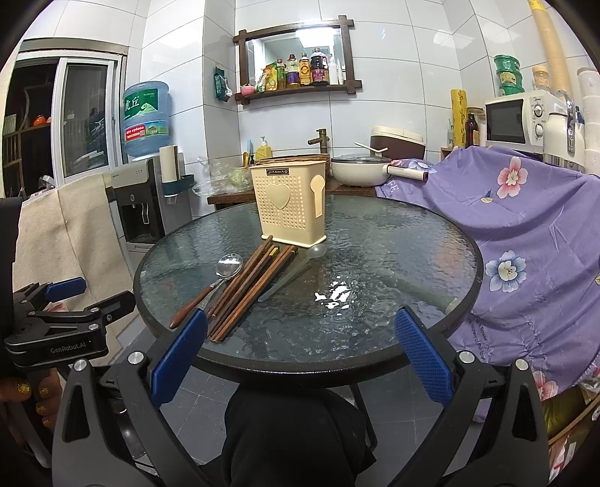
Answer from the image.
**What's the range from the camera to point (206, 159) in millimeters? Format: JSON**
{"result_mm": 1056}

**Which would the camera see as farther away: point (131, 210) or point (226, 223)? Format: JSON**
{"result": "point (131, 210)"}

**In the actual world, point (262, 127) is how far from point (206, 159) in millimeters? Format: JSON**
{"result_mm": 474}

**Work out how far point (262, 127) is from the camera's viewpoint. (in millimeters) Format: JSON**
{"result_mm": 1326}

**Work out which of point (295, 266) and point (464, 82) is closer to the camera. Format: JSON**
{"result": "point (295, 266)"}

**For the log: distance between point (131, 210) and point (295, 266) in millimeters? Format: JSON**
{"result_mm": 1081}

